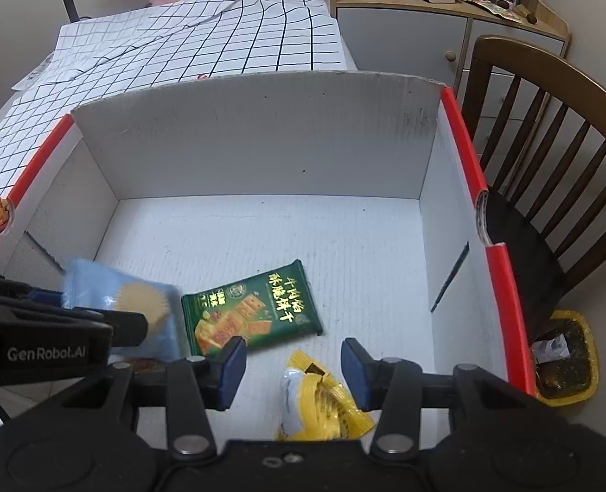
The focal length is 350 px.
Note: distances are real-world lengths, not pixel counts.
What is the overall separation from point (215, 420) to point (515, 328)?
0.17 meters

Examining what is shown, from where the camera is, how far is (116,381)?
2.88 inches

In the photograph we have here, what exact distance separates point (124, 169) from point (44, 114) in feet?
1.33

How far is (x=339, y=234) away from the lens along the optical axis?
260 mm

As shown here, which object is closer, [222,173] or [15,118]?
[222,173]

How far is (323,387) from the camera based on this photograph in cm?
16.5

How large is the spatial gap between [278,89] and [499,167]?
72.2 centimetres

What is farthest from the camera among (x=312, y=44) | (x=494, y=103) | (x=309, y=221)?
(x=494, y=103)

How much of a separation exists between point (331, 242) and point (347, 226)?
0.02 meters

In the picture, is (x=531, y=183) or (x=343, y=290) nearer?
(x=343, y=290)

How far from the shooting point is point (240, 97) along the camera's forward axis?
214 mm

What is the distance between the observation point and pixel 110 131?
234mm

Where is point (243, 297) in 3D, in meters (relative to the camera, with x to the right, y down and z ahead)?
(-0.039, 0.033, 0.219)

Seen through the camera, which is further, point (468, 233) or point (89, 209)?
point (89, 209)

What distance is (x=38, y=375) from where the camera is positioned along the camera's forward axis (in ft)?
0.25

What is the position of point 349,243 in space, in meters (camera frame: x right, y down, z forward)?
(0.034, -0.002, 0.255)

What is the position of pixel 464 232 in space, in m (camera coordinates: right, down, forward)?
(0.079, -0.007, 0.156)

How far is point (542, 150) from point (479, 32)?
0.972 ft

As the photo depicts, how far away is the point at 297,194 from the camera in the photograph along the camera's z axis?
28.3cm

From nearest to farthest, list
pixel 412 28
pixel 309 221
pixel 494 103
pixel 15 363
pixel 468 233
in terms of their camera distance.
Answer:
pixel 15 363 → pixel 468 233 → pixel 309 221 → pixel 412 28 → pixel 494 103

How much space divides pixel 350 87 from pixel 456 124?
0.235 ft

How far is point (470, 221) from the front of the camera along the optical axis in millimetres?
148

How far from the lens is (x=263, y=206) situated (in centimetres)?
28.0
